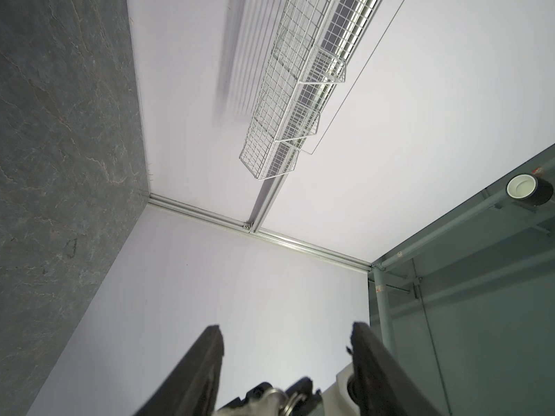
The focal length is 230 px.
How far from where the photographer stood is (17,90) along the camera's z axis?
0.891 feet

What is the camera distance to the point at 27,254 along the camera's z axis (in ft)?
1.19

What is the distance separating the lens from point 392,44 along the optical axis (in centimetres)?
41.6

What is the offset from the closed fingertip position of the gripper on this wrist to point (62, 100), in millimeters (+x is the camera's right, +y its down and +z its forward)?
(-306, -193, 242)

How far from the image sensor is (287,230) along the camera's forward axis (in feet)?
3.04

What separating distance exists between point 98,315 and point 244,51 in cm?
71.8

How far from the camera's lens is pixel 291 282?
91.2 centimetres

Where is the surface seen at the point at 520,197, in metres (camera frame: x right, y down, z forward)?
(1.559, -0.066, 1.461)

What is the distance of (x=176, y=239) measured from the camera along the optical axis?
2.736 ft

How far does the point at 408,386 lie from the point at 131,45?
612mm

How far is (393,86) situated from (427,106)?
9.1 centimetres

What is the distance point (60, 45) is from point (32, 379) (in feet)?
1.90

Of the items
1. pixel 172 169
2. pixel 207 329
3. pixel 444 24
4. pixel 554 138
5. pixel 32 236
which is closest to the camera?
pixel 207 329

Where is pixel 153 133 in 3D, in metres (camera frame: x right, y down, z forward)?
(-0.343, -0.194, 0.655)

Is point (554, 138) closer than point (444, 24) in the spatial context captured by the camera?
No

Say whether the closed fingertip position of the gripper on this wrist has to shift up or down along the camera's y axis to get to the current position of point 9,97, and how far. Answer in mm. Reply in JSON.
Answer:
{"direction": "up", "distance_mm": 164}

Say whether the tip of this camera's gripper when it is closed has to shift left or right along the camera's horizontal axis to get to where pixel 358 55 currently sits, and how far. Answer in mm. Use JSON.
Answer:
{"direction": "right", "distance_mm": 152}

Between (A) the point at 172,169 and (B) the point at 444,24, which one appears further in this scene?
(A) the point at 172,169

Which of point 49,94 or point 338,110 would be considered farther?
point 338,110

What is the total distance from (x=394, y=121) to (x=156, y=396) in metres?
0.60

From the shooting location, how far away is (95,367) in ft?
1.94

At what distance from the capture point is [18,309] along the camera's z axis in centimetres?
37.8

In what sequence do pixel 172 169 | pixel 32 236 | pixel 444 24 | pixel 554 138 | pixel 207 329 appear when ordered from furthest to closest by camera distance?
pixel 172 169 > pixel 554 138 > pixel 444 24 > pixel 32 236 > pixel 207 329

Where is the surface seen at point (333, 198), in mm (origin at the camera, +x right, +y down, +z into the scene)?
(182, -28, 753)

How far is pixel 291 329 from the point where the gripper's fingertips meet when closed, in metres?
0.81

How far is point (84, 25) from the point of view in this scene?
0.33 m

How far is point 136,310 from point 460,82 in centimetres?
94.6
